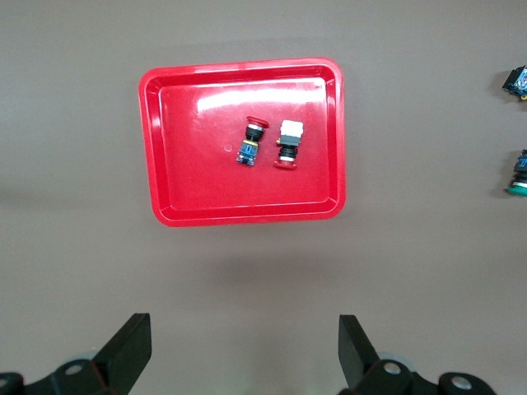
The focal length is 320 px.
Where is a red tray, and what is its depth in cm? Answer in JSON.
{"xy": [196, 107], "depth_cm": 54.3}
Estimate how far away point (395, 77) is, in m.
0.532
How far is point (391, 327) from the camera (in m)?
0.612
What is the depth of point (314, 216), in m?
0.545
